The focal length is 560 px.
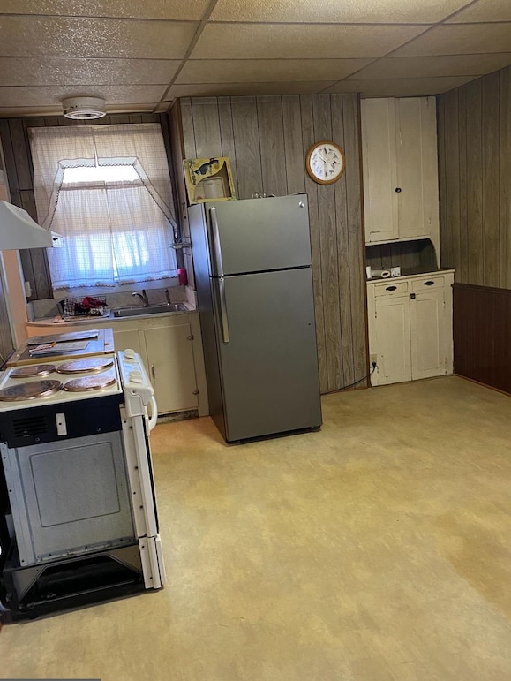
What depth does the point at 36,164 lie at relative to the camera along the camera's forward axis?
4.10 meters

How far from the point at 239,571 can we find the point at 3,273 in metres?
2.17

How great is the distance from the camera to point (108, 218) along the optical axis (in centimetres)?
432

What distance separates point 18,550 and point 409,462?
2098 mm

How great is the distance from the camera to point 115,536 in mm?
2275

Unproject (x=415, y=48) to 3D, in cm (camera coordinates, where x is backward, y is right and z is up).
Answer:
(-307, 88, 161)

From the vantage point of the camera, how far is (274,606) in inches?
83.9

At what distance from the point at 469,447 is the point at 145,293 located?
2681 millimetres

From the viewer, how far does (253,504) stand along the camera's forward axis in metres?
2.91

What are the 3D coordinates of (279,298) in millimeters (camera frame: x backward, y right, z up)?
(-3572, 153, 272)

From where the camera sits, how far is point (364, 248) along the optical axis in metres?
4.42

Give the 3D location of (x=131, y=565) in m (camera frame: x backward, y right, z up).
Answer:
(-2.28, -0.51, -0.92)

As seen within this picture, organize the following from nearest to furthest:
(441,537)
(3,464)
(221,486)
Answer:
(3,464) → (441,537) → (221,486)

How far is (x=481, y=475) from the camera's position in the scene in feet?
9.82

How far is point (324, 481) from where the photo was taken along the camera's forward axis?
308 cm

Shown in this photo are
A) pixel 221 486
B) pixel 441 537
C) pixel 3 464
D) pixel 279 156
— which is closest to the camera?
pixel 3 464

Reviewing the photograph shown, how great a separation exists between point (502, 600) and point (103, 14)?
2718 millimetres

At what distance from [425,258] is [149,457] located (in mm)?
3501

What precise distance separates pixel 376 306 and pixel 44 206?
2675 millimetres

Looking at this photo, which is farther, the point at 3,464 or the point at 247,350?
the point at 247,350

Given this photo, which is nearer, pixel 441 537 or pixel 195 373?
pixel 441 537

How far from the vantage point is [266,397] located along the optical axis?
144 inches

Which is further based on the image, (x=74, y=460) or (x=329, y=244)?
(x=329, y=244)
